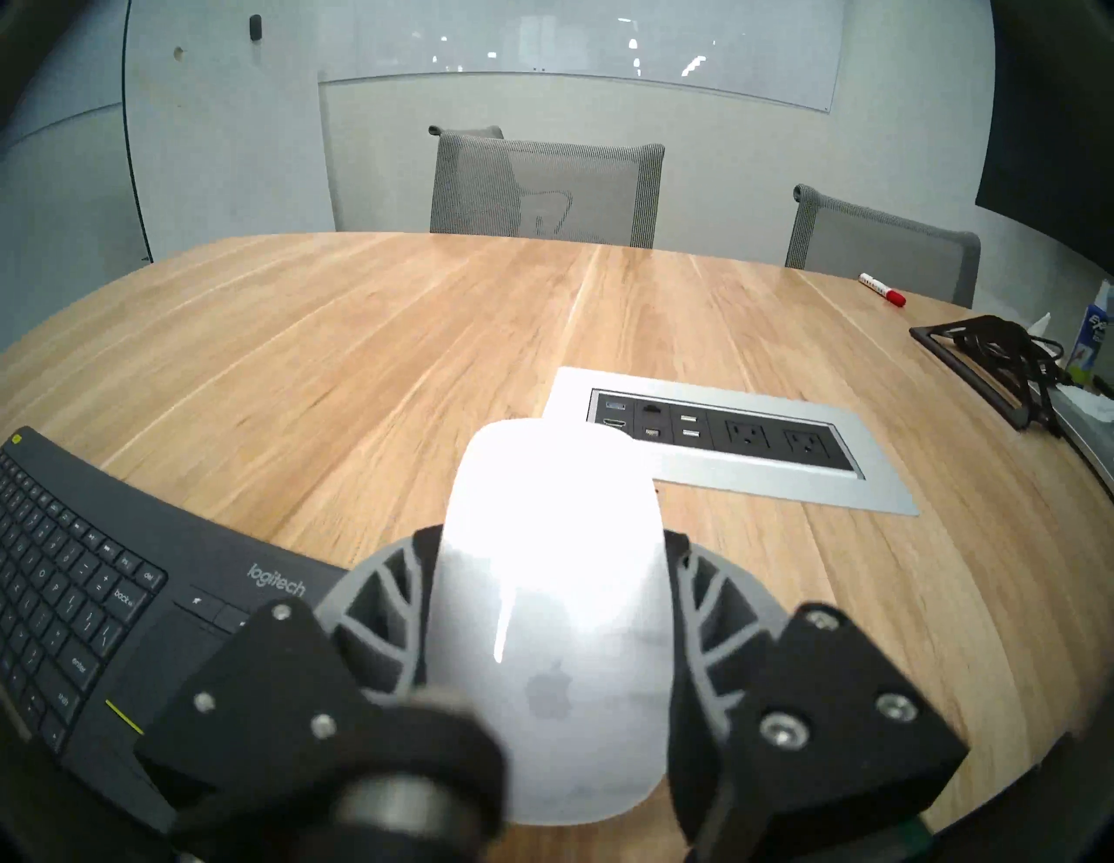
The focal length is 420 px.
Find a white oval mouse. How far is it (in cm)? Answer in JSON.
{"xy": [551, 603], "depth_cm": 9.3}
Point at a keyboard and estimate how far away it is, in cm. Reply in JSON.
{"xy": [179, 585], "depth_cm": 14.5}
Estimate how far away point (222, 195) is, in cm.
165.3
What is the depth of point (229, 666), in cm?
5.7
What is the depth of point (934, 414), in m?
0.336
